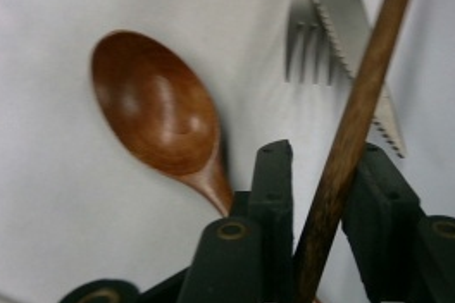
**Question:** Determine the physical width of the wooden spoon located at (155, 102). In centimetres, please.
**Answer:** 3.9 cm

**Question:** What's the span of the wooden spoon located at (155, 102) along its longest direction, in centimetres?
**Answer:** 7.2 cm

